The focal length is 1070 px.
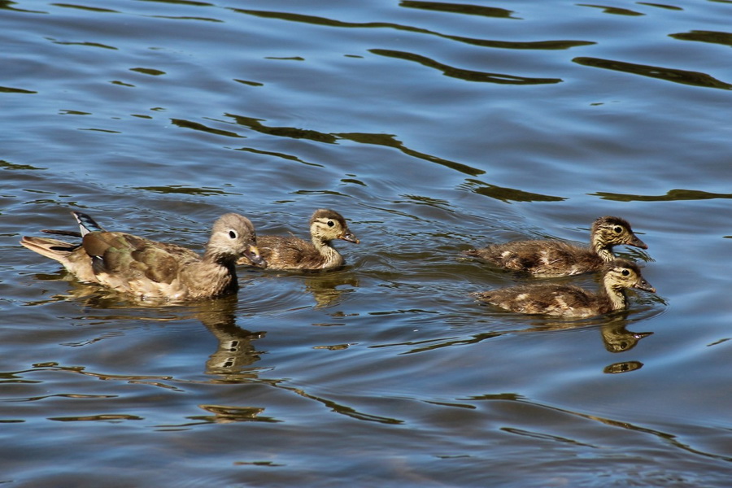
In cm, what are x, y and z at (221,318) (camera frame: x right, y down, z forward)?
(-135, 69, 999)

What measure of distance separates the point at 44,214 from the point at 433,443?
21.9 feet

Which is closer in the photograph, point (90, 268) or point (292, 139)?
point (90, 268)

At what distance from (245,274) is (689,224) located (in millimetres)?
5156

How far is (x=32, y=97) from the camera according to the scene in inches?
627

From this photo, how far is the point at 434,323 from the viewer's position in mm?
9656

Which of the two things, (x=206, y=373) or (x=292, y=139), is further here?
(x=292, y=139)

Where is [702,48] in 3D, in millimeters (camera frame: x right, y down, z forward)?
(5698, -3314, 18172)

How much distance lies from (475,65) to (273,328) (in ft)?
30.6

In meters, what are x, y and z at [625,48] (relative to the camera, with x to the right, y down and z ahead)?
(4.40, -3.32, 18.22)

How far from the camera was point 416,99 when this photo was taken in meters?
16.3

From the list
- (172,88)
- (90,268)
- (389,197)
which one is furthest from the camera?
(172,88)

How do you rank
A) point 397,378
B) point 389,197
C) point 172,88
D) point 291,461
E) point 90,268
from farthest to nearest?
point 172,88
point 389,197
point 90,268
point 397,378
point 291,461

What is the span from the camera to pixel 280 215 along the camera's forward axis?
12.7 metres

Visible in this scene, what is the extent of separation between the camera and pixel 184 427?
7.39m

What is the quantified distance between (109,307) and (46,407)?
8.36ft

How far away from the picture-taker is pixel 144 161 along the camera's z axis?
13.8 meters

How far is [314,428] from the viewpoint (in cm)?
747

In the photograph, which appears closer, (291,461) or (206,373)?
(291,461)

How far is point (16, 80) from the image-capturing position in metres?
16.5

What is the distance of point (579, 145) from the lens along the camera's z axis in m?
14.9

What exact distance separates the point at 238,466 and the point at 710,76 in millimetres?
12542

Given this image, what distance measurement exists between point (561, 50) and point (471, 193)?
19.2 feet
